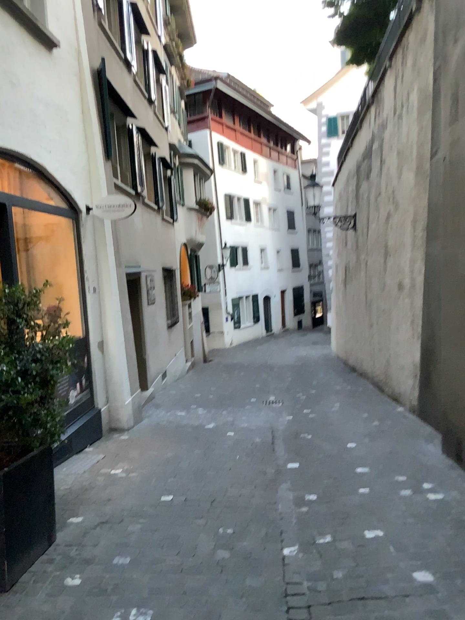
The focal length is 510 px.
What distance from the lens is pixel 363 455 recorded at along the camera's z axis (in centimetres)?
470

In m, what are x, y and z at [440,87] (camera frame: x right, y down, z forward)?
(1.84, -1.90, 4.51)

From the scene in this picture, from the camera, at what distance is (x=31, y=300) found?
2.96 metres

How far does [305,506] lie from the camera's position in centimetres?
359

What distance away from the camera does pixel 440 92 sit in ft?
14.8

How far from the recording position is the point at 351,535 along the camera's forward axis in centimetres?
308

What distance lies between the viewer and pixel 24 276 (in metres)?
4.43

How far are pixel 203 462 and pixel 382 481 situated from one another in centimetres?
161

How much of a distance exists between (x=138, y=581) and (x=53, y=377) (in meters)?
1.19

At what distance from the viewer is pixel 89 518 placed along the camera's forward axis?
3.46m

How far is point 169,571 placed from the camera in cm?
275

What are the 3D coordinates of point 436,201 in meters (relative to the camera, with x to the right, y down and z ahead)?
(1.88, -0.94, 4.73)

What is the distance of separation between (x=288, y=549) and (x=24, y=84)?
429 cm

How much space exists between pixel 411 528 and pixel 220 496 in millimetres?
1383

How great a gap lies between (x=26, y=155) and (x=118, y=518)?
3.12 meters

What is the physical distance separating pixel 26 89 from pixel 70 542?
3.76m

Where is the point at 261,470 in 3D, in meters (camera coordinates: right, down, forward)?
(0.26, 1.45, 4.46)

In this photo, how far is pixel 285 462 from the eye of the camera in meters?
4.63
